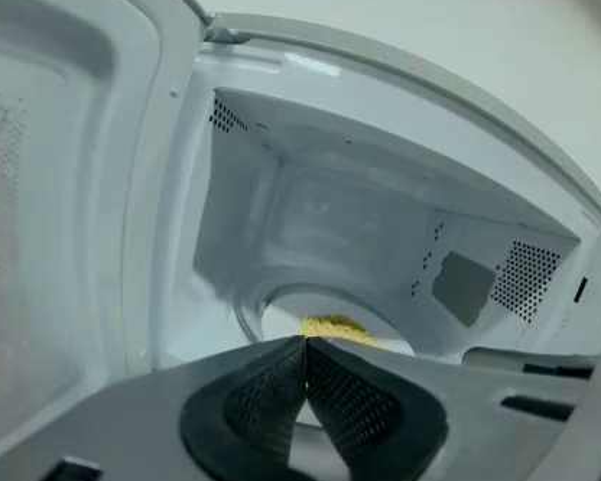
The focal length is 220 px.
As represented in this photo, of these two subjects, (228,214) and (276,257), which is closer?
(228,214)

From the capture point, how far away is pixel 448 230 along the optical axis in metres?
0.302

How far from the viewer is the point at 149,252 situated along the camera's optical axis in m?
0.106

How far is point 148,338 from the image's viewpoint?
121 mm

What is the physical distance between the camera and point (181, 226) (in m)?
0.120

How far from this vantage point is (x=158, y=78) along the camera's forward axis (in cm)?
7.0

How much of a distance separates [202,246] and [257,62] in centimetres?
16.4

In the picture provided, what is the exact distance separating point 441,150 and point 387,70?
0.162 ft

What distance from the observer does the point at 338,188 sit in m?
0.361

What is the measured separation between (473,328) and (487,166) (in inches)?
7.71

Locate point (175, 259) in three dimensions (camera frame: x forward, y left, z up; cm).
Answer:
(12.4, 7.7, -1.2)

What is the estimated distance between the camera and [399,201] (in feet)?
1.152

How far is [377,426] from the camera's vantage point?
0.063 metres

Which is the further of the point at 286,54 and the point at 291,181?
the point at 291,181

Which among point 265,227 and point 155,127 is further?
point 265,227

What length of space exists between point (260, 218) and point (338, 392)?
0.303 meters

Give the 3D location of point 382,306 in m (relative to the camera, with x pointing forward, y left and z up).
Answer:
(0.328, -0.130, -0.107)

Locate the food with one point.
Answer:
(337, 331)
